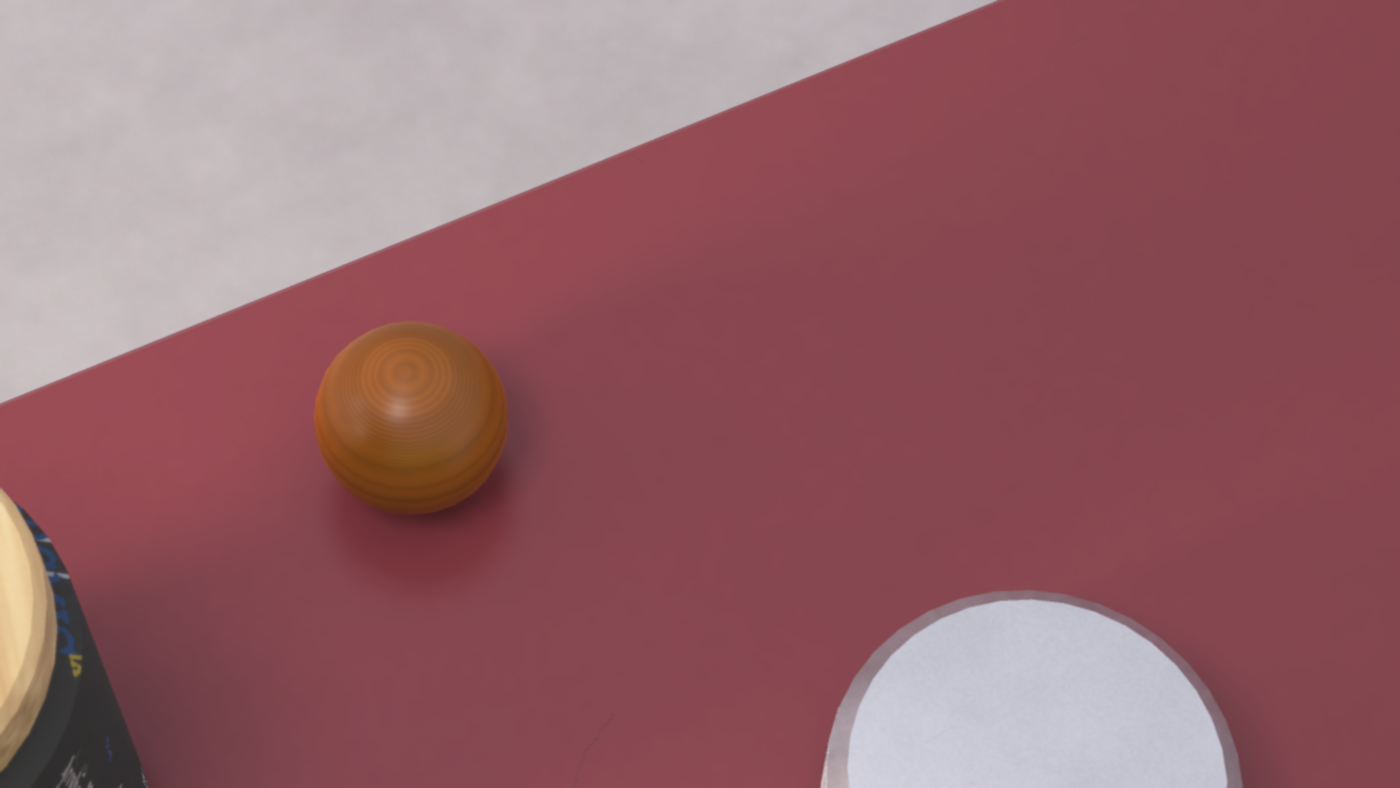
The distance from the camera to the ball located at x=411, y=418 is 62.1 centimetres.
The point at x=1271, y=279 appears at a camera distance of 69.1 centimetres.
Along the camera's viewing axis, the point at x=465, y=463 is 62.9 centimetres out.
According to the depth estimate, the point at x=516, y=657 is 63.9 centimetres from the camera.
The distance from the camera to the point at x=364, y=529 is 65.3 centimetres.
